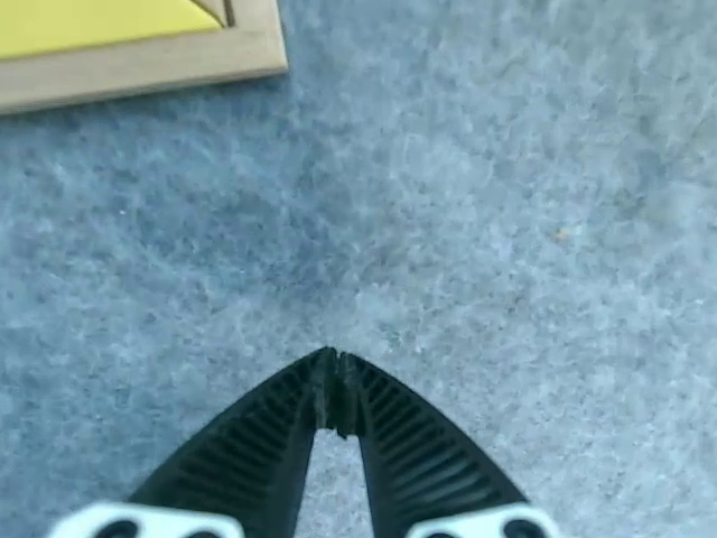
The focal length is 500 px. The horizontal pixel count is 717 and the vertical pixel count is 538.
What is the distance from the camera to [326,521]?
14.7 centimetres

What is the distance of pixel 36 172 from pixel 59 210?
0.035 ft

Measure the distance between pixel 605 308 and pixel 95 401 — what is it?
0.468 ft

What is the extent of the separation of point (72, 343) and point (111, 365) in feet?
0.037

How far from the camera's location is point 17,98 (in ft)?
0.374

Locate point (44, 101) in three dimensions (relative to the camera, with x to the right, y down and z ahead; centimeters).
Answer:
(-7.5, -3.8, 11.5)

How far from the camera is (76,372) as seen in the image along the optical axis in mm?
134

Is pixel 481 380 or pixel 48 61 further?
pixel 481 380

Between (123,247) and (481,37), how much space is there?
0.345ft

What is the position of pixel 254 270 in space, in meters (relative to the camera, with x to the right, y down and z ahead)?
(-0.031, 0.000, 0.133)

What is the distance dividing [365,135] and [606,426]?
11.0 cm

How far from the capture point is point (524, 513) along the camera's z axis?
3.02 inches

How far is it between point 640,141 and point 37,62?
0.150 meters

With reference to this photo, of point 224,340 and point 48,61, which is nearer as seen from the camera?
point 48,61

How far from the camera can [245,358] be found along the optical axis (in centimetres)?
13.7

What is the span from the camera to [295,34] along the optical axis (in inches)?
4.89

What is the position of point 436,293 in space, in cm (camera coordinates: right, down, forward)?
(1.8, 0.6, 13.8)

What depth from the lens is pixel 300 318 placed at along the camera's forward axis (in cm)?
13.6

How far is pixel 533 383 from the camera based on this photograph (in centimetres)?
14.5

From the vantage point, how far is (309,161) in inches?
5.07
